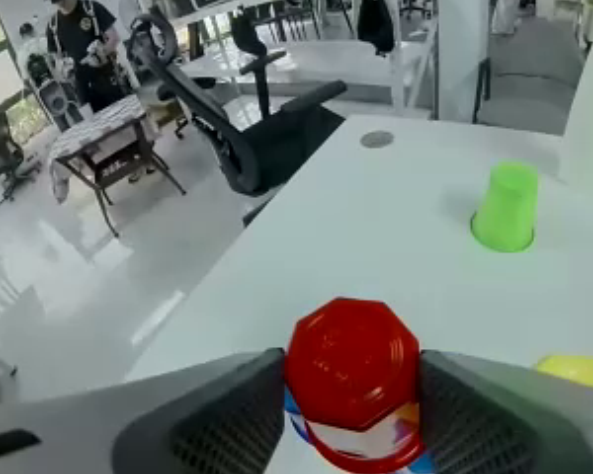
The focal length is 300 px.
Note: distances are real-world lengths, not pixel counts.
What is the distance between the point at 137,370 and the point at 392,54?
1.233 metres

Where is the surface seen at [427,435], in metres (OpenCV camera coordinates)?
(0.048, 0.080, 0.100)

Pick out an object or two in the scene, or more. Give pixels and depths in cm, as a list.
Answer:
- upside-down red cup (354, 380): 10.7 cm

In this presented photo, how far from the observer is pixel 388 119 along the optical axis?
519 mm

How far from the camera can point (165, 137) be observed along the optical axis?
299.7 cm

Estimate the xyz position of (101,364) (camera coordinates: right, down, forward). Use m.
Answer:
(-0.946, 0.612, 1.315)

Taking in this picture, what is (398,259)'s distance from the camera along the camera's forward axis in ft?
0.990

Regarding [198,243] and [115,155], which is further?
[115,155]

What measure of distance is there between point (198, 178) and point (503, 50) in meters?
2.086

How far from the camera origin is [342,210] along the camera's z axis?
1.240 feet

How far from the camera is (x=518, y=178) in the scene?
228mm

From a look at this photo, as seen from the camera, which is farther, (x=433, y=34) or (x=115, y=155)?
(x=115, y=155)

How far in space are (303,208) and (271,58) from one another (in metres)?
1.203

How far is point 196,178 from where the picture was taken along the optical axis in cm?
220.0

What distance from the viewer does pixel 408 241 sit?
0.313 m

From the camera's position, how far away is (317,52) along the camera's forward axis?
62.26 inches

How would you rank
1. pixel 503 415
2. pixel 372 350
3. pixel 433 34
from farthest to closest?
pixel 433 34
pixel 372 350
pixel 503 415

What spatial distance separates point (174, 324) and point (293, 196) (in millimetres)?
226
